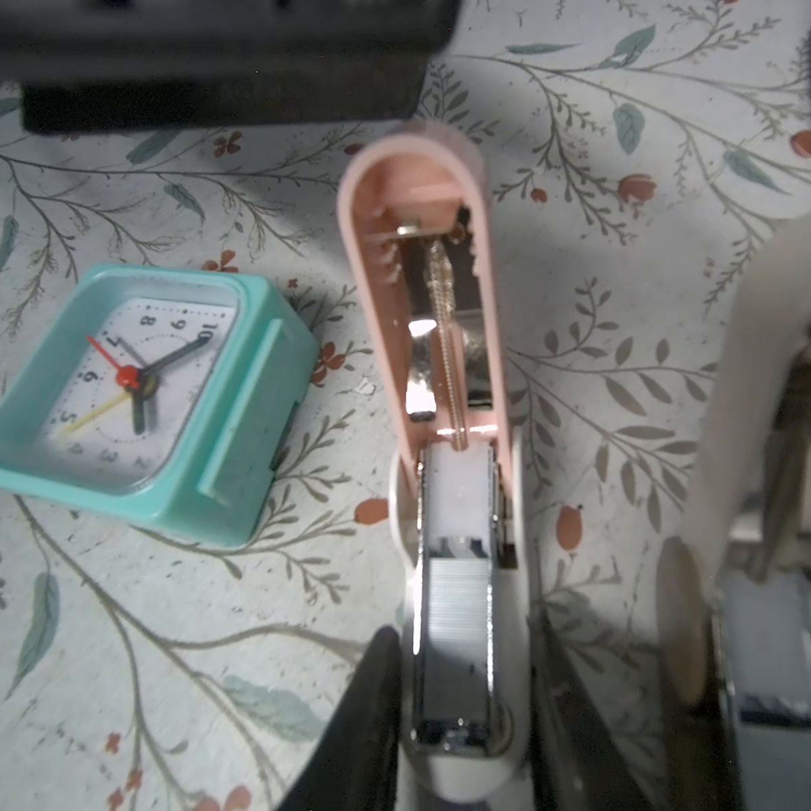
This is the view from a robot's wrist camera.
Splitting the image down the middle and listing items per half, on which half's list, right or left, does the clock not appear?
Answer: right
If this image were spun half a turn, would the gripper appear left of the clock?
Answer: yes
